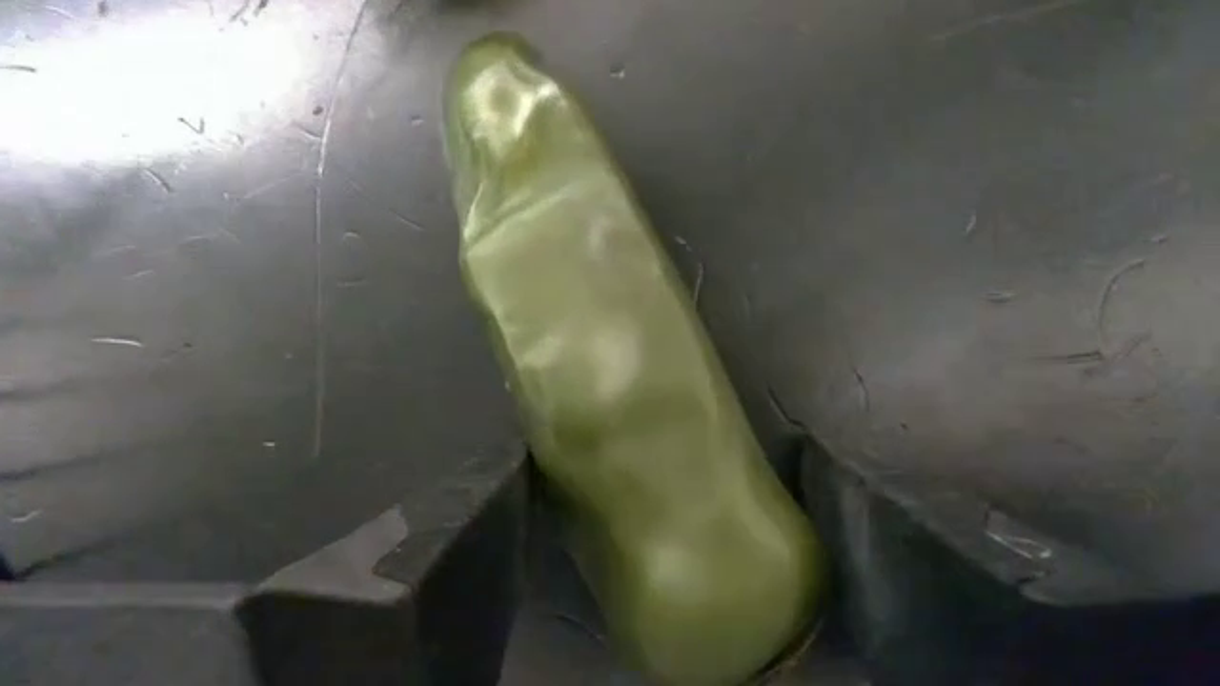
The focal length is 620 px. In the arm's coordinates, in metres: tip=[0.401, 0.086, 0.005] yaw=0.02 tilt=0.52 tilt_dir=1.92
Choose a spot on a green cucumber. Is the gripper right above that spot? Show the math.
Green cucumber: at (610, 382)
Where the gripper would land: (672, 456)
Gap right in the picture ≈ -0.007 m
Gap up in the picture ≈ 0.012 m
Picture right, in the arm's axes = (cos(yaw), sin(yaw)) = (cos(0.02), sin(0.02)) = (1.000, 0.020)
Picture up, in the arm's axes = (-sin(yaw), cos(yaw)) = (-0.020, 1.000)
Move = gap right × picture right + gap up × picture up = -0.007 × (1.000, 0.020) + 0.012 × (-0.020, 1.000) = (-0.007, 0.012) m
New position = tip + move = (0.401, 0.086) + (-0.007, 0.012) = (0.394, 0.098) m
Length of the move = √((-0.007)² + 0.012²) = 0.014 m
Lined up (within 0.02 m)? 0.014 < 0.02, so yes
